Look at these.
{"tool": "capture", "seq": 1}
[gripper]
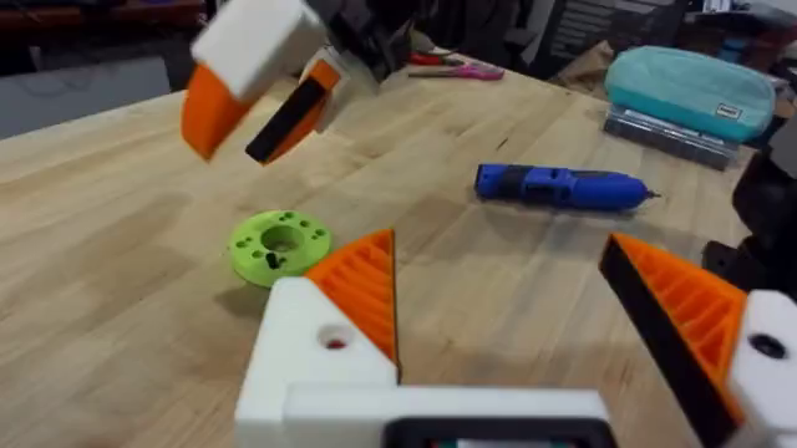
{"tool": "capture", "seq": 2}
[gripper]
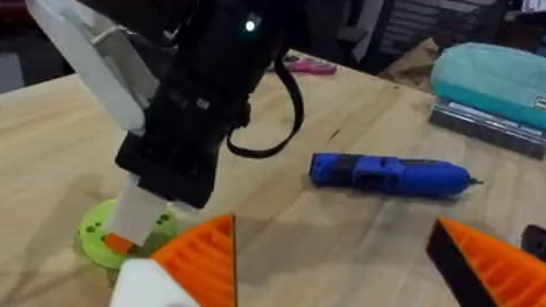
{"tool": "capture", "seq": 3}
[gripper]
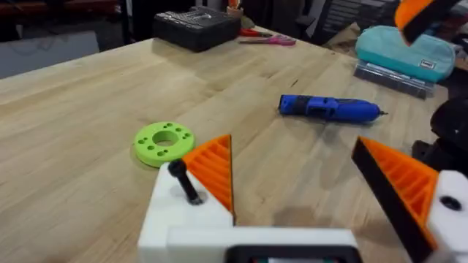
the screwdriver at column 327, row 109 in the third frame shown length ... 22.6 centimetres
